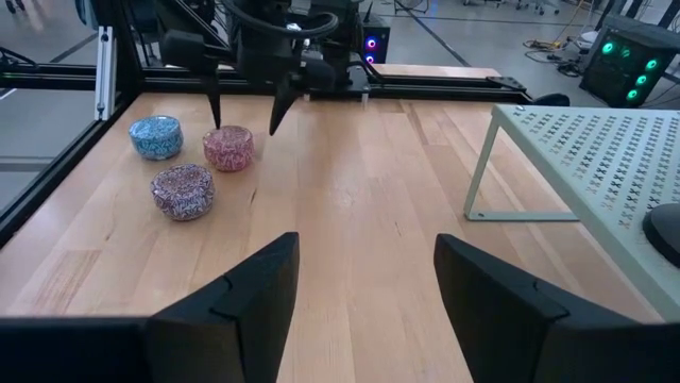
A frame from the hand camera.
Query: Relative to my fingertips, how far to the side is the round blue patterned tin near (156,136), in inches? Positive means left.
Result: 9.5
Query: How far away does the round blue patterned tin near (156,136) sit from the point where this was shot, in inches?
Result: 17.1
